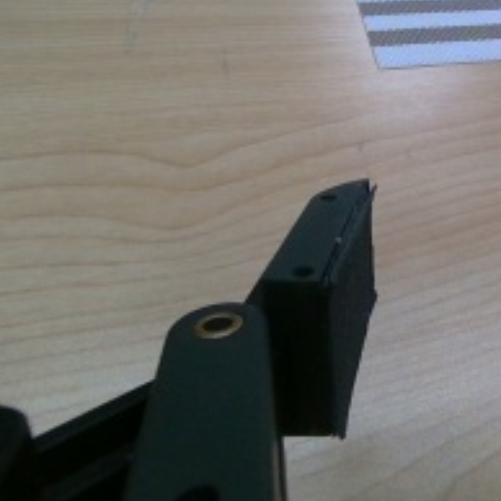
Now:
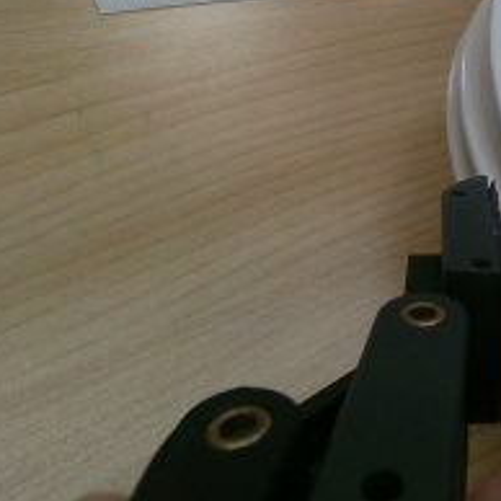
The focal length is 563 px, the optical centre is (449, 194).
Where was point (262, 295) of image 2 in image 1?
[487, 316]
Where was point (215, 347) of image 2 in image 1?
[448, 351]
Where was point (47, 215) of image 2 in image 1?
hidden
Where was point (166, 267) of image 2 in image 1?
[416, 278]
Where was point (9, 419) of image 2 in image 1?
hidden
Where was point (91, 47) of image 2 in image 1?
[371, 95]
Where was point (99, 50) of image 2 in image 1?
[377, 97]
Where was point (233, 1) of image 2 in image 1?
[479, 63]
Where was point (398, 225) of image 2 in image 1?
out of view
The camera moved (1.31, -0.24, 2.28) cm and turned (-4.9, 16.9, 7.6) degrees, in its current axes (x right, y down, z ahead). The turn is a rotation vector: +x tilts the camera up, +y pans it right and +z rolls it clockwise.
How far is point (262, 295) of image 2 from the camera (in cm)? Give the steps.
Match in image 1: (487, 316)
Lens distortion: small
Corrected for the turn = (487, 316) rotated by (4.9, -16.9, -7.6) degrees = (333, 273)
Disparity in x = 333 - 262 = 71 px
Pixels from centre = 333 - 449 = -116 px
Depth = (focal length * move right - pixels from centre * move ahead) / disparity = (563 * 1.31 - (-116) * 2.28) / 71 = (737.53 - (-264.48)) / 71 = 1002.01 / 71 = 14.1 cm
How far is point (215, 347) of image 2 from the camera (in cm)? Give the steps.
Match in image 1: (448, 351)
Lens distortion: small
Corrected for the turn = (448, 351) rotated by (4.9, -16.9, -7.6) degrees = (298, 315)
Disparity in x = 298 - 215 = 83 px
Pixels from centre = 298 - 449 = -151 px
Depth = (focal length * move right - pixels from centre * move ahead) / disparity = (563 * 1.31 - (-151) * 2.28) / 83 = (737.53 - (-344.28)) / 83 = 1081.81 / 83 = 13.0 cm
